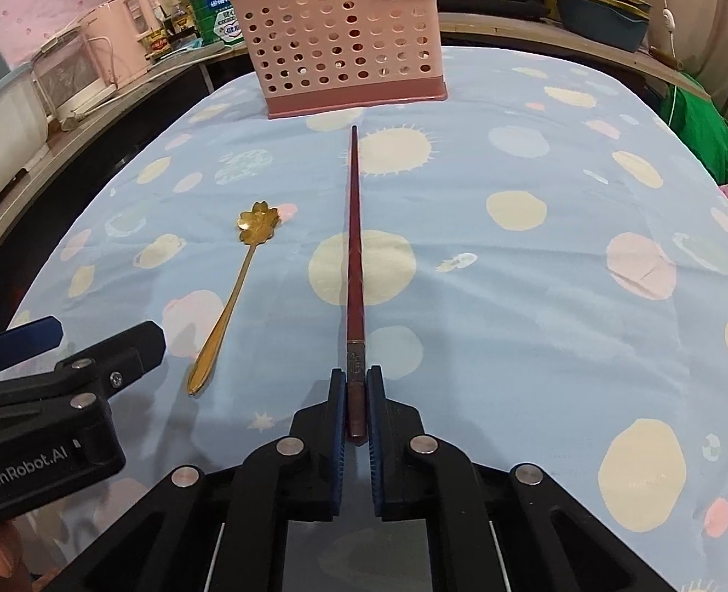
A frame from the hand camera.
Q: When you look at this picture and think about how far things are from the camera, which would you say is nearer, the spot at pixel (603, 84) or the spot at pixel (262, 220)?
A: the spot at pixel (262, 220)
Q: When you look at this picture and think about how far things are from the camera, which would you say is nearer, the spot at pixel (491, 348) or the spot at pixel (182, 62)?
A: the spot at pixel (491, 348)
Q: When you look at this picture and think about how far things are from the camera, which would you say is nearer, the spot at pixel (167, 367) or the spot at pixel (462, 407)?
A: the spot at pixel (462, 407)
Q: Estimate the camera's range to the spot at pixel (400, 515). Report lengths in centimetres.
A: 6.2 centimeters
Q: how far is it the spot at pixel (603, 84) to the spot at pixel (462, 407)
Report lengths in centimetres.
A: 48.6 centimeters
